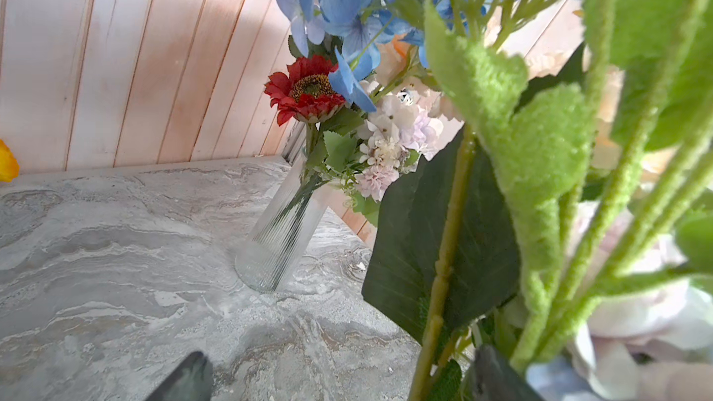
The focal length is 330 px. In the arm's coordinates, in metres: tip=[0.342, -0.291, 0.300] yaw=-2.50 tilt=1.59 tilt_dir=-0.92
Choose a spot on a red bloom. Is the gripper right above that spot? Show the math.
Red bloom: at (301, 93)
Where the gripper would land: below the picture
Offset right in the picture ≈ -0.034 m
Offset up in the picture ≈ 0.279 m
Picture right, in the arm's axes = (cos(yaw), sin(yaw)) = (cos(-2.50), sin(-2.50)) = (-0.801, -0.598)
Picture up, in the arm's axes = (-sin(yaw), cos(yaw)) = (0.598, -0.801)
Move = offset right × picture right + offset up × picture up = -0.034 × (-0.801, -0.598) + 0.279 × (0.598, -0.801) = (0.194, -0.203) m
New position = tip + move = (0.342, -0.291) + (0.194, -0.203) = (0.536, -0.494) m
Distance to move = √(0.194² + (-0.203)²) = 0.281 m
Lined up (within 0.02 m)? 0.281 ≥ 0.02, so no
